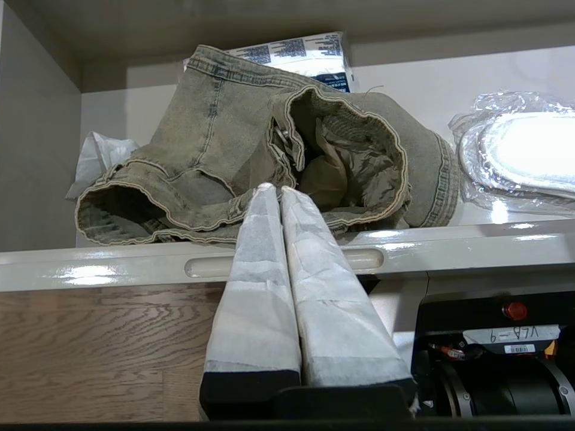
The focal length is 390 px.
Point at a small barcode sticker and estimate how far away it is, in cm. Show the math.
Position in the image: (520, 348)
Endpoints: (504, 349), (534, 348)
Size in the image = sqrt((534 - 504)^2 + (349 - 348)^2) = 30 px
Real size: about 4.0 cm
Distance from the camera = focal length * real size / size in the image = 390 * 4.0 / 30 = 52.0 cm
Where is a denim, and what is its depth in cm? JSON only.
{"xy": [291, 147], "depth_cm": 26.8}
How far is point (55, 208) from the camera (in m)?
0.439
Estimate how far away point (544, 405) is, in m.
0.552
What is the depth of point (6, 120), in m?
0.362
